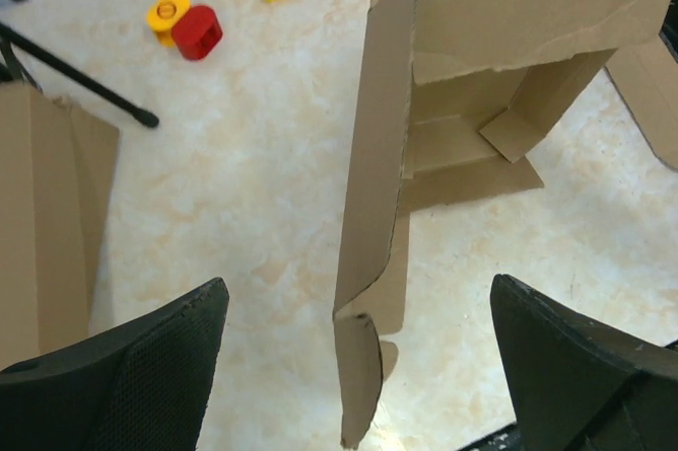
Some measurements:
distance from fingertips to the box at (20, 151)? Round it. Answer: About 15 in
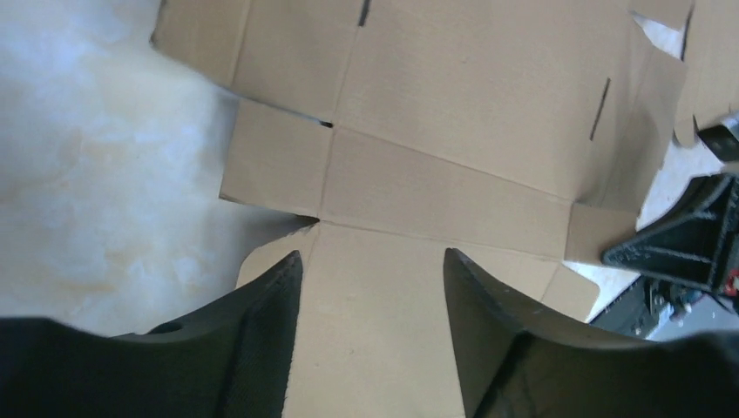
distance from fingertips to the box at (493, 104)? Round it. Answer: About 8 in
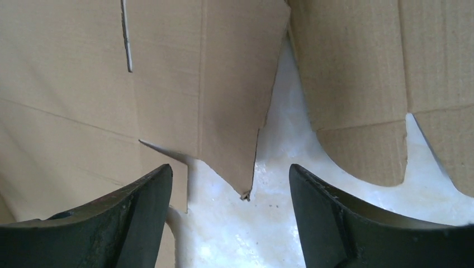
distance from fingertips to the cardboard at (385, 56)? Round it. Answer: About 4 in
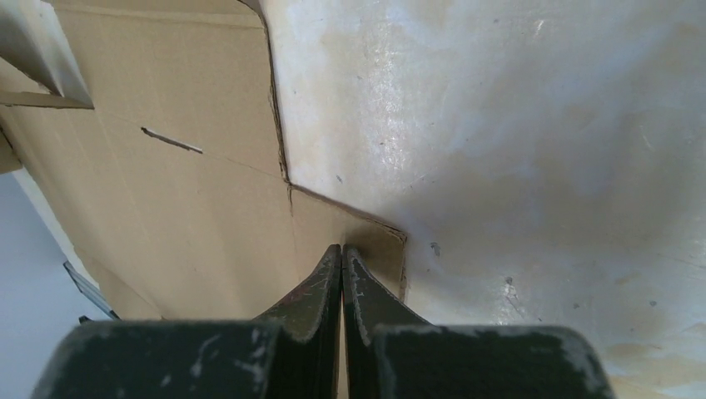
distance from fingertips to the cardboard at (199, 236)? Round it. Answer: About 5 in
